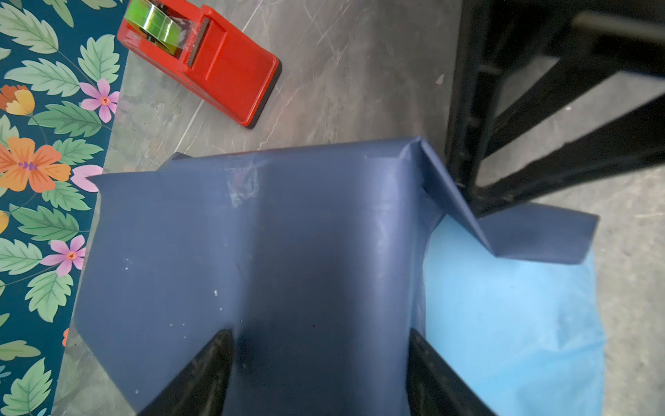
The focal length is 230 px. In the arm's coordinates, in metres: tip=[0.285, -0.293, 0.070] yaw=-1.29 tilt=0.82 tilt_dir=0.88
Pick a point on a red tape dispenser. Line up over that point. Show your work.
Red tape dispenser: at (183, 55)
Where the gripper would land: (317, 344)
Offset right in the image: about -0.098 m
Offset up in the image: about 0.162 m
Image right, in the arm's axes = (cos(yaw), sin(yaw)) = (cos(-1.29), sin(-1.29)) = (0.277, -0.961)
Image up, in the arm's axes = (-sin(yaw), cos(yaw)) = (0.961, 0.277)
Move = offset right * image right + offset up * image up = -0.098 * (0.277, -0.961) + 0.162 * (0.961, 0.277) = (0.129, 0.139) m
Goal = tip + move = (0.285, -0.293) + (0.129, 0.139) = (0.414, -0.154) m
Length of the move = sqrt(0.129^2 + 0.139^2) = 0.190 m
Already lined up (within 0.02 m)? 0.190 >= 0.02, so no
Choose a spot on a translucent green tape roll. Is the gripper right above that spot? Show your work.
Translucent green tape roll: at (144, 15)
Where the gripper would land: (317, 344)
Offset right in the image: about -0.149 m
Offset up in the image: about 0.214 m
Image right, in the arm's axes = (cos(yaw), sin(yaw)) = (cos(-1.29), sin(-1.29)) = (0.277, -0.961)
Image up, in the arm's axes = (-sin(yaw), cos(yaw)) = (0.961, 0.277)
Move = offset right * image right + offset up * image up = -0.149 * (0.277, -0.961) + 0.214 * (0.961, 0.277) = (0.164, 0.202) m
Goal = tip + move = (0.285, -0.293) + (0.164, 0.202) = (0.449, -0.091) m
Length of the move = sqrt(0.164^2 + 0.202^2) = 0.260 m
Lined up (within 0.02 m)? 0.260 >= 0.02, so no
